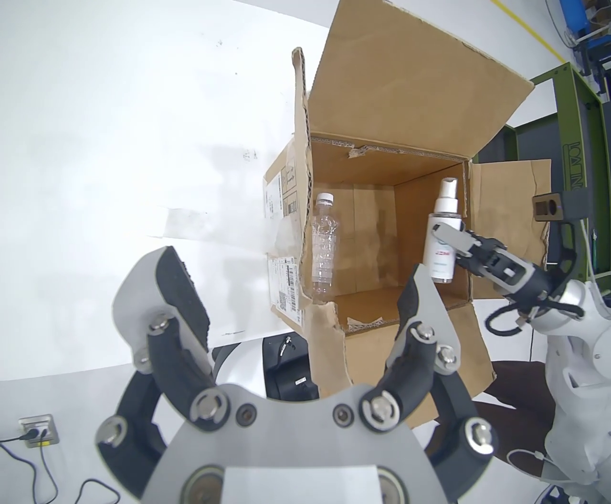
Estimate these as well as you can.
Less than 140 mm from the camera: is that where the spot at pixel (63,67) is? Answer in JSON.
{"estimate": false}

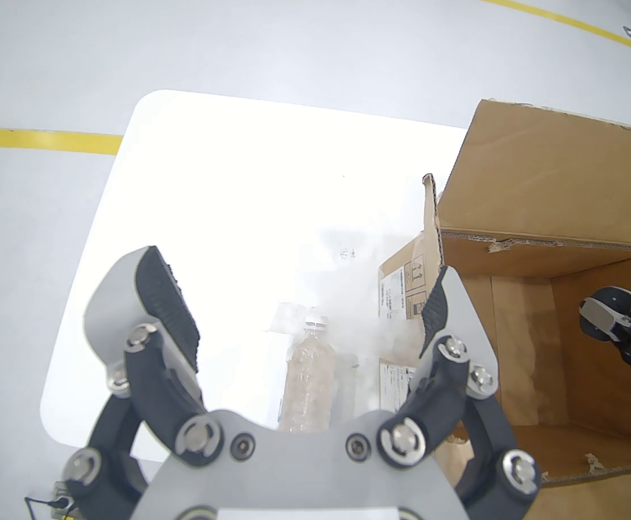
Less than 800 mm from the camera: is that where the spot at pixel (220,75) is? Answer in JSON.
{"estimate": false}

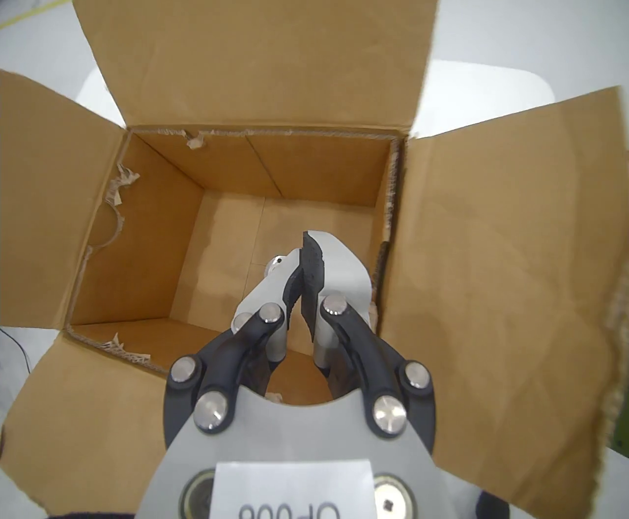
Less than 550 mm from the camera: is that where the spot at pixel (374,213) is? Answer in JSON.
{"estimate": true}

